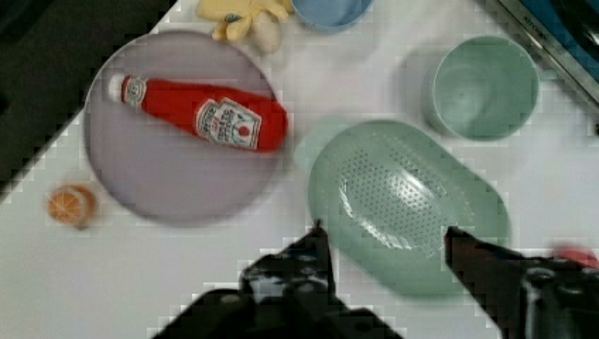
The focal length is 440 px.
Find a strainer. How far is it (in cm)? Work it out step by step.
Pixel: (393, 191)
Opposite edges: (351, 257), (440, 145)
Size in pixels = √((440 - 351)² + (257 - 145)²) = 143 px
True size ≈ 17.8 cm
Depth = focal length × true size / size in pixels = 440 × 17.8 / 143 = 54.8 cm
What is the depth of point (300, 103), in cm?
58.9
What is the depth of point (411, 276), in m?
0.542
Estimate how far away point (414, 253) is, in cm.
55.0
